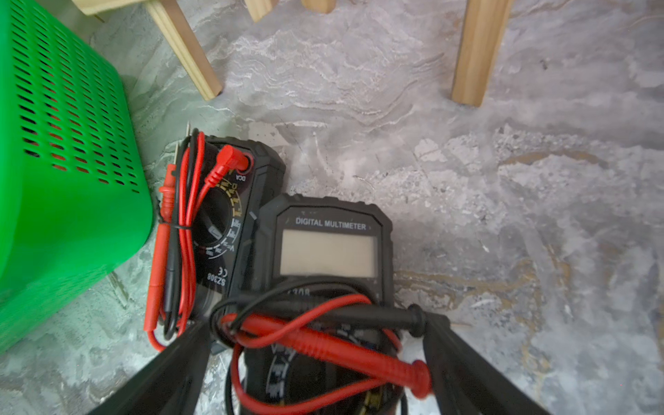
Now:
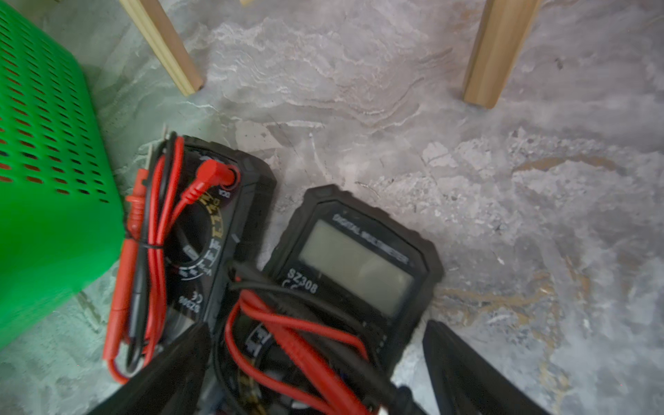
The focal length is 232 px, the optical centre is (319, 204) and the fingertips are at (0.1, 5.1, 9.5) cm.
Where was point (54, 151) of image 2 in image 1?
[98, 147]
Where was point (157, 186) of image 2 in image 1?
[184, 175]
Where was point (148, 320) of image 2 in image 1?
[181, 296]
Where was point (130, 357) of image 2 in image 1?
[167, 328]
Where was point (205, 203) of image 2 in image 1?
[224, 189]
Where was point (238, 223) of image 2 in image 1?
[254, 202]
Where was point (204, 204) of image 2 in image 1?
[223, 189]
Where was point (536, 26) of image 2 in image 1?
[523, 30]
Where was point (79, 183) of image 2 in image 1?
[116, 175]
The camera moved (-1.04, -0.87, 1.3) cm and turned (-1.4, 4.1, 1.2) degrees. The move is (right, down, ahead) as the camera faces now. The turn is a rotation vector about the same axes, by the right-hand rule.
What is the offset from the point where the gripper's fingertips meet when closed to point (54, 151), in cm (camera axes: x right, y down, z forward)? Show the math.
In image 1: (98, 147)
Lens distortion: small
Without the rotation = (98, 147) rotated by (1.4, -4.1, -1.2) degrees = (61, 142)
Disparity in y = 142 - 151 = -9 px, too small to triangulate
Estimated depth: about 14.5 cm
Right of the camera: about -16.6 cm
Down from the camera: about -3.1 cm
From the fingertips = (right, down, depth) - fingertips = (-16.6, -3.1, 14.5) - (0.1, 5.1, 9.5) = (-16.7, -8.2, 5.0) cm
Between the fingers? no
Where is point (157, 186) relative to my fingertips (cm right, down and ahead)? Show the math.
In image 1: (184, 175)
Lens distortion: small, but non-square pixels can throw off triangulation
Estimated depth: about 10.9 cm
Right of the camera = (x - centre x) * depth / focal length = (157 - 319) * 10.9 / 232 = -7.6 cm
Down from the camera = (y - centre y) * depth / focal length = (186 - 204) * 10.9 / 232 = -0.8 cm
From the fingertips = (right, down, depth) - fingertips = (-7.6, -0.8, 10.9) - (0.1, 5.1, 9.5) = (-7.7, -5.9, 1.4) cm
Between the fingers? no
